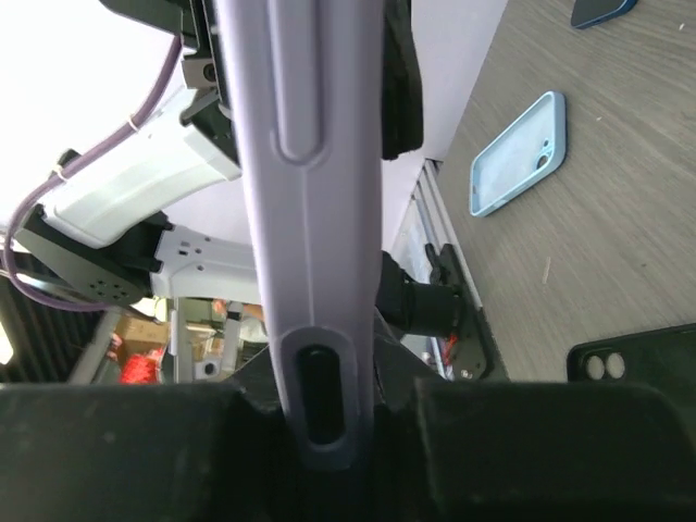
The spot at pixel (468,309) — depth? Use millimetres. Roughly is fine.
476mm

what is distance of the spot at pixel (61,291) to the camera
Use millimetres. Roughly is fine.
423mm

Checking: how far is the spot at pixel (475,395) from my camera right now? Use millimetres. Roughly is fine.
33mm

